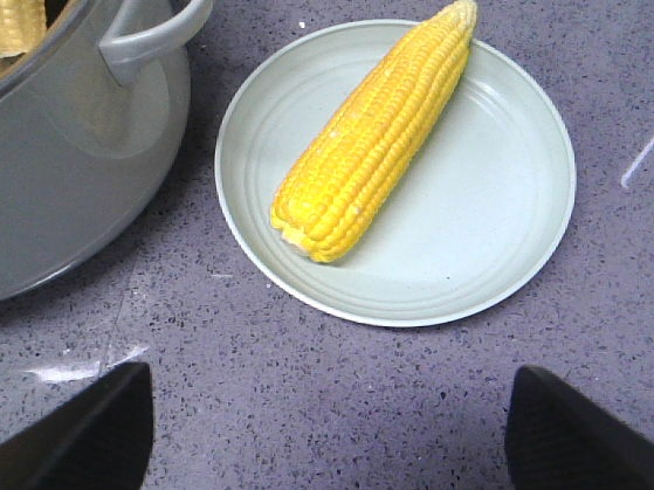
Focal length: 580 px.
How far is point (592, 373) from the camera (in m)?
0.302
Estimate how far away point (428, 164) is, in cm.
34.2
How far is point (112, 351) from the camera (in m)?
0.302
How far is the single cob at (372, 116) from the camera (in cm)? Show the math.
True size ≈ 4.7 cm
Opposite edges: (347, 98), (419, 149)
Size in the image = √((419 − 347)² + (149 − 98)²) = 88 px
Depth = focal length × true size ÷ size in the image = 580 × 4.7 ÷ 88 = 31.0 cm
